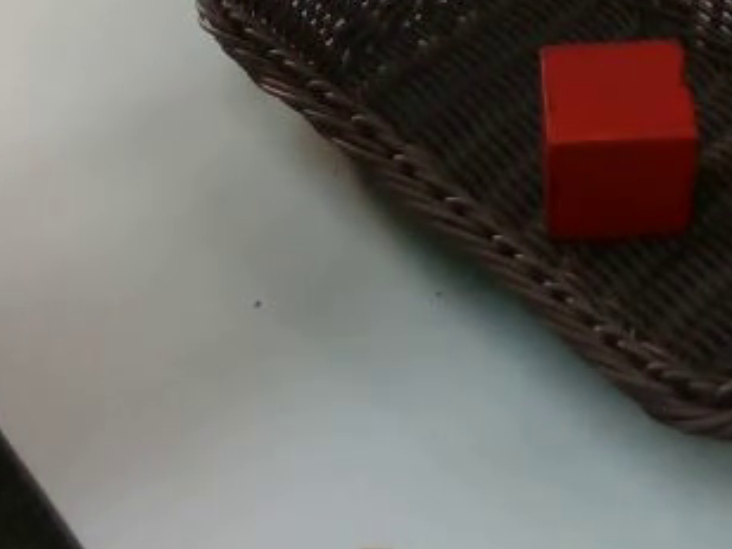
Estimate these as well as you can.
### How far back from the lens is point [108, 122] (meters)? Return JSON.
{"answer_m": 0.59}

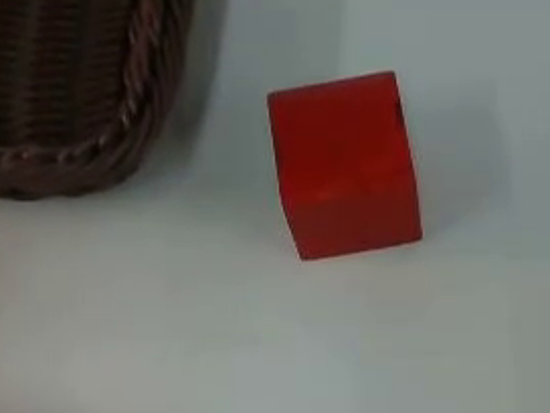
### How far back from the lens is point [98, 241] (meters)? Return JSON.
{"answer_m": 0.51}

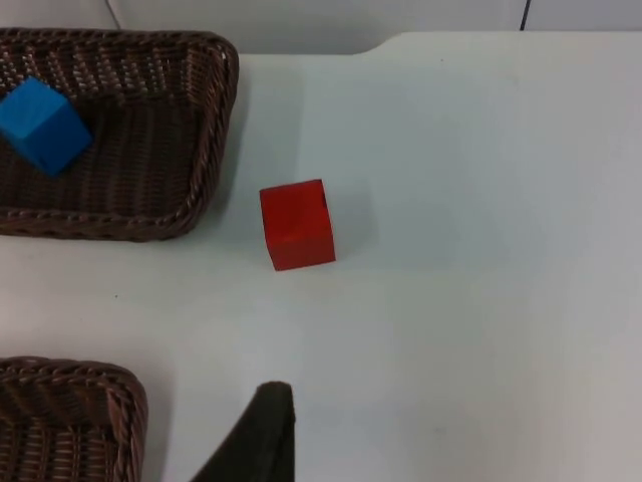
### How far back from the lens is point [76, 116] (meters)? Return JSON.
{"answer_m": 0.51}

